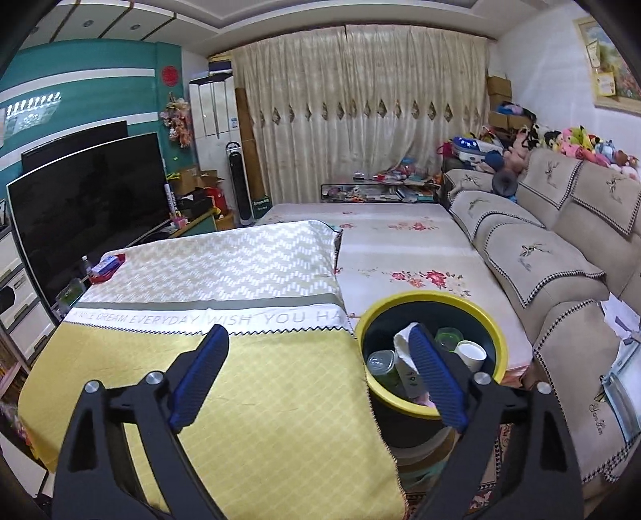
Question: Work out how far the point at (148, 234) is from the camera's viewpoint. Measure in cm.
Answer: 168.5cm

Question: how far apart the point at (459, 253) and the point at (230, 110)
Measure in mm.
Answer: 2565mm

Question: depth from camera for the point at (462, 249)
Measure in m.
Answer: 1.438m

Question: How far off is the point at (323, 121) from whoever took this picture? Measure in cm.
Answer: 248.2cm

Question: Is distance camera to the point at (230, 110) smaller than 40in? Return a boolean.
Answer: false

